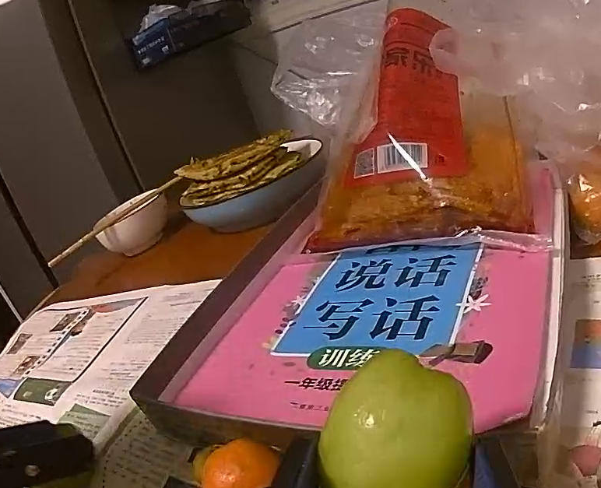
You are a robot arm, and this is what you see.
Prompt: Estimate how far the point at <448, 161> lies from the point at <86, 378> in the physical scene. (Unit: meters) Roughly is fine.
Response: roughly 0.34 m

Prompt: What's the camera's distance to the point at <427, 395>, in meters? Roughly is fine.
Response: roughly 0.10 m

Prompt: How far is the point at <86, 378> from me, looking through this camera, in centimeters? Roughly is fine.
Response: roughly 38 cm

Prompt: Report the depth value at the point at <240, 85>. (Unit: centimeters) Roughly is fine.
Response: roughly 148 cm

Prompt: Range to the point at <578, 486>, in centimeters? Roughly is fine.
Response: roughly 15 cm

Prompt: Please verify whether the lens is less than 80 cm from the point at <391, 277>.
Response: yes

